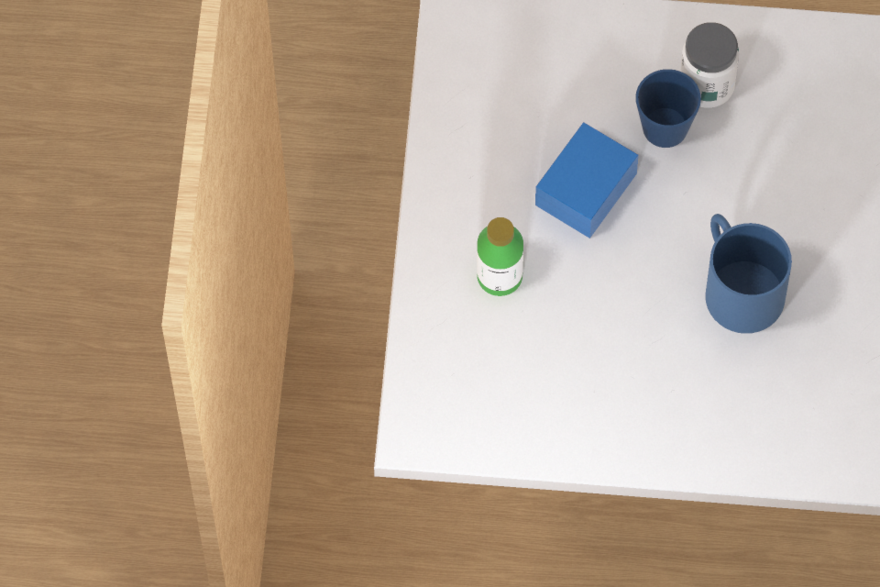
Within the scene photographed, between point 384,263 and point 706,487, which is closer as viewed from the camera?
point 706,487

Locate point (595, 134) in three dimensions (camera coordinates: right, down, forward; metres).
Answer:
(0.178, -0.182, 4.499)

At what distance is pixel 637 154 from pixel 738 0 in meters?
1.194

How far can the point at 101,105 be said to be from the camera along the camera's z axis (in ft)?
18.296

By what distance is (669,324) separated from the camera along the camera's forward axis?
446.0 cm

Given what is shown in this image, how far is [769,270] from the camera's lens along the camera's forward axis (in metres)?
4.482

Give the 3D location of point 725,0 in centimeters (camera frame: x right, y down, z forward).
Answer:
(41.0, -42.0, 563.7)

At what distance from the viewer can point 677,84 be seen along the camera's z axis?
4522 mm

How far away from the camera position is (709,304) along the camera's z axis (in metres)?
4.449

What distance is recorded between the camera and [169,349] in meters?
4.105

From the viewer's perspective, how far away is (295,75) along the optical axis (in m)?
5.594

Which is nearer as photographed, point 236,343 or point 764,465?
point 764,465

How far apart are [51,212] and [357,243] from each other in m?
0.431

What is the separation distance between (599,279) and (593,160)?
0.135m

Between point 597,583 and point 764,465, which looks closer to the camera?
point 764,465

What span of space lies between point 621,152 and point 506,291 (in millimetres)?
208

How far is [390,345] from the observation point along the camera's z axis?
14.607ft
